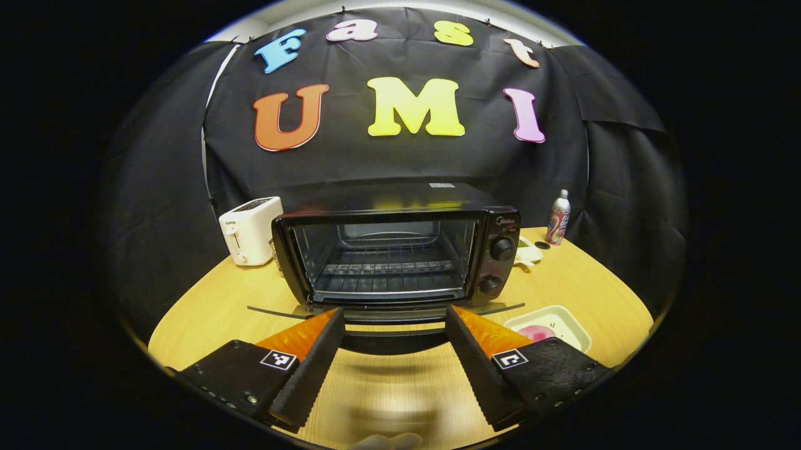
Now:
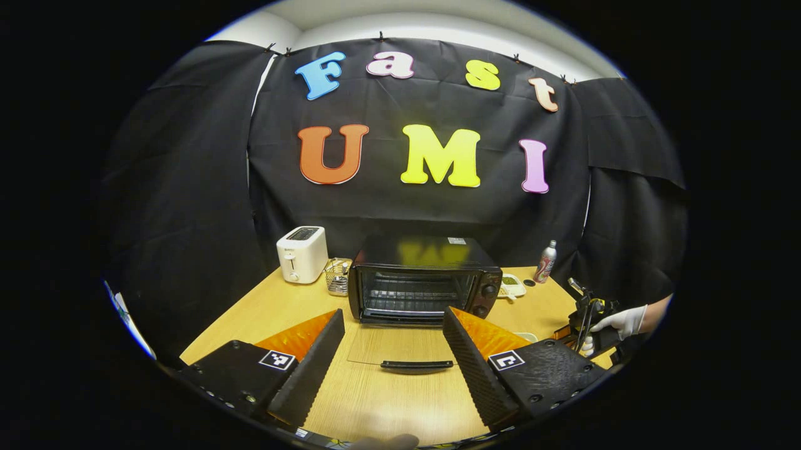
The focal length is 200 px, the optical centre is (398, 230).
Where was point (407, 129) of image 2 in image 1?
[372, 82]
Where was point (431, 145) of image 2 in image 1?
[402, 95]
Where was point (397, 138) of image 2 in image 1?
[361, 92]
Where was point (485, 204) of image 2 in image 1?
[474, 154]
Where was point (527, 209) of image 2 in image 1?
[524, 161]
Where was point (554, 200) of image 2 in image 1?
[552, 153]
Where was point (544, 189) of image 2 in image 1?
[540, 138]
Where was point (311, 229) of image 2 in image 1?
[264, 200]
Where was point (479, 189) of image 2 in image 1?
[465, 138]
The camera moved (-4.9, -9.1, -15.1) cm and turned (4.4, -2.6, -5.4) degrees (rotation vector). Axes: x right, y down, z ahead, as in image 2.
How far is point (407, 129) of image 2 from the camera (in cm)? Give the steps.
Match in image 1: (372, 82)
Lens distortion: too large to triangulate
Estimated depth ≈ 69.4 cm
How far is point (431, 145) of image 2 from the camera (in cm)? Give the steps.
Match in image 1: (402, 95)
Lens distortion: too large to triangulate
Estimated depth ≈ 70.8 cm
